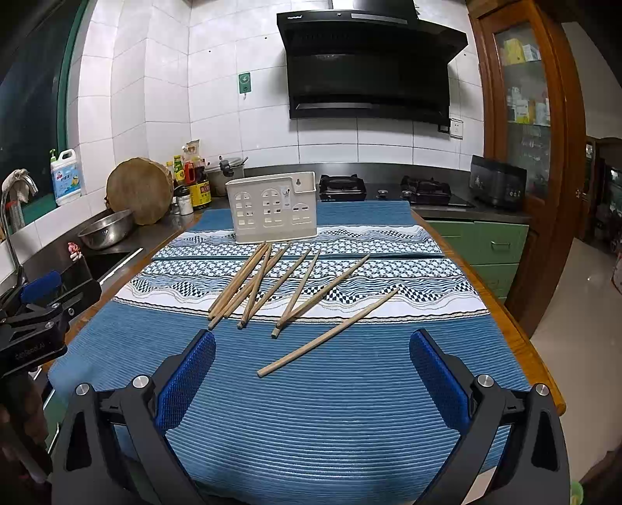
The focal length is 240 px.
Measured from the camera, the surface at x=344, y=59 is 88.1 centimetres away.
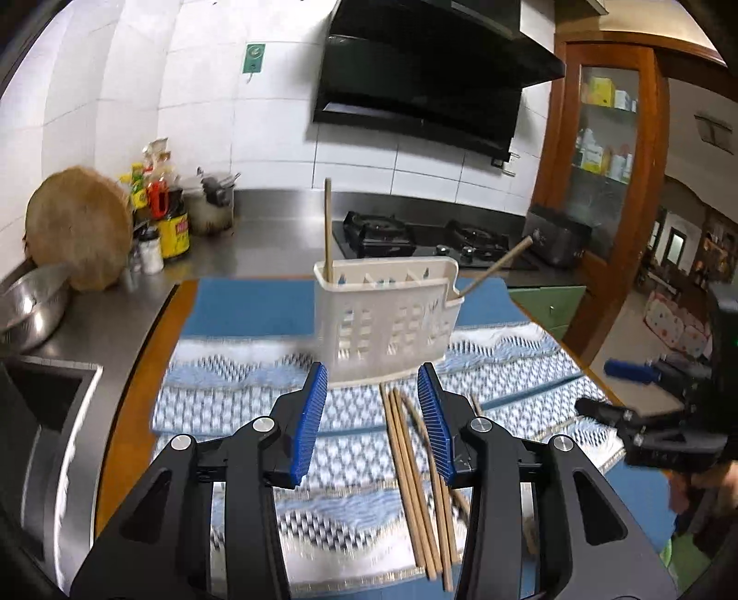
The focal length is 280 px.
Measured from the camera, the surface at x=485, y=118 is 97.5 centimetres away.
